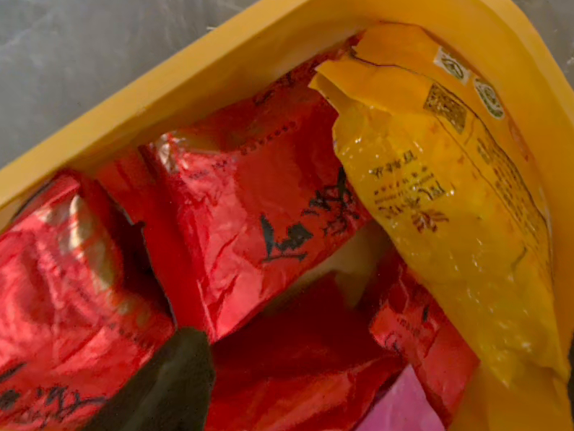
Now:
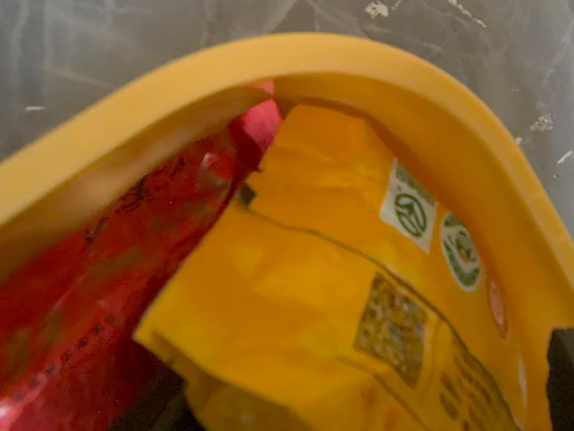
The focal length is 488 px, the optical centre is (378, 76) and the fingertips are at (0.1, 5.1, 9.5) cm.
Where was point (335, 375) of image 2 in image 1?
[415, 114]
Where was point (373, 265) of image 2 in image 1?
[431, 80]
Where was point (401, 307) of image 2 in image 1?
[450, 102]
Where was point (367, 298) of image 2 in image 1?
[429, 91]
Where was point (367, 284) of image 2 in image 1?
[428, 86]
